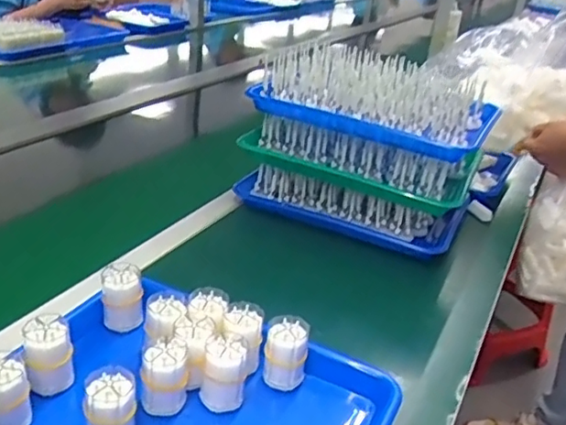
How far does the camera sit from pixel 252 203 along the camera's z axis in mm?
922

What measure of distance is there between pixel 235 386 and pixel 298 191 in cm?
44.0

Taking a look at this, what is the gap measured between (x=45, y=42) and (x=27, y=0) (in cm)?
55.5

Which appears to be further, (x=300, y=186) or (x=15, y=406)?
(x=300, y=186)

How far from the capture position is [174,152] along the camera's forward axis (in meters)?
1.631

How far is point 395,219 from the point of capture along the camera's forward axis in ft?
2.890

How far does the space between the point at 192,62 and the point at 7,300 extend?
1196 mm

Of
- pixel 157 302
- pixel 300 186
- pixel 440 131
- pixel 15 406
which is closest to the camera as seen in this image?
pixel 15 406

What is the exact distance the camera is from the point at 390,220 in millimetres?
884

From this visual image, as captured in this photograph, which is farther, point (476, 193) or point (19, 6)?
point (19, 6)

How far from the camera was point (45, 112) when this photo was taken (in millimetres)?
2449

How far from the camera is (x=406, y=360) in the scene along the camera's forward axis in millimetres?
965

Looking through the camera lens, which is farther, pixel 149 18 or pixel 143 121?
pixel 143 121

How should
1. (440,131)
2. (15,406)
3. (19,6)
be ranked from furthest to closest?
(19,6) → (440,131) → (15,406)

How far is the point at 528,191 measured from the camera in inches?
45.73

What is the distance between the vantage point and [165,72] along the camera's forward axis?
8.244ft

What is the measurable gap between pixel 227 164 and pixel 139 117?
1.243 m

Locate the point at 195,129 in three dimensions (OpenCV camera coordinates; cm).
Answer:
(-39.7, -37.6, 273.0)

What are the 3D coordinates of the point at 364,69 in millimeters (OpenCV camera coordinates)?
(120, -212, 889)

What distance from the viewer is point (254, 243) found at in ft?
3.144

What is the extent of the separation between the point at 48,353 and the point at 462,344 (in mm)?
468

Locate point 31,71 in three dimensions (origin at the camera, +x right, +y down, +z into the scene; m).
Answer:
(-0.739, -0.413, 1.767)

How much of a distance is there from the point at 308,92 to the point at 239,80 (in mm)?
1705
